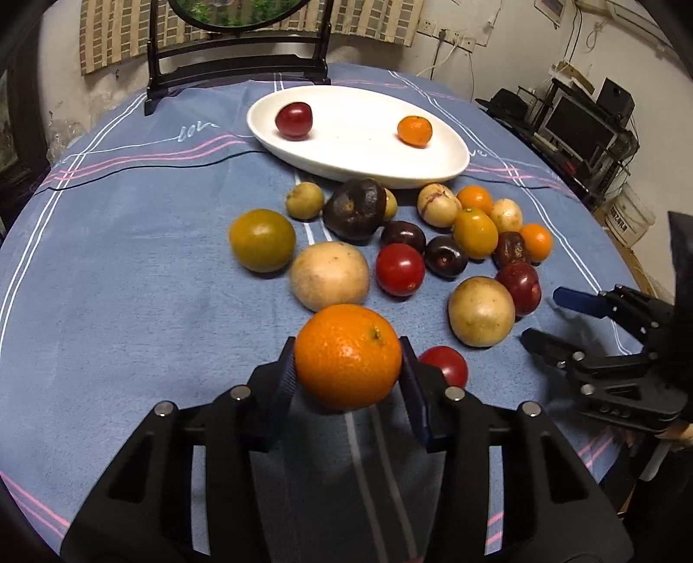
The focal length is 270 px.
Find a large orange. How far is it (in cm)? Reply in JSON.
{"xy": [347, 354], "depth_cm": 9.1}
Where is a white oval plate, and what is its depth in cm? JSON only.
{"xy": [352, 139], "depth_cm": 27.9}
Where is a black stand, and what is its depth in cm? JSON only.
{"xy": [311, 69], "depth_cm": 42.5}
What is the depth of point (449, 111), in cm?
43.0
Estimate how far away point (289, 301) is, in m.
0.153
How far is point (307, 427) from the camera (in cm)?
11.1
